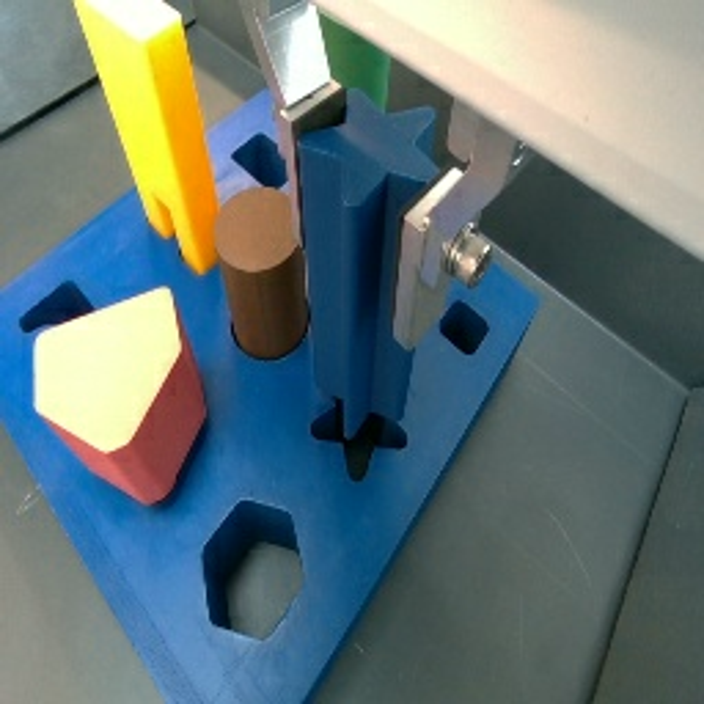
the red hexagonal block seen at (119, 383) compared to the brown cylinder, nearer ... The red hexagonal block
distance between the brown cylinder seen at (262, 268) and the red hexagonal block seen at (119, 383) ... 6.4 cm
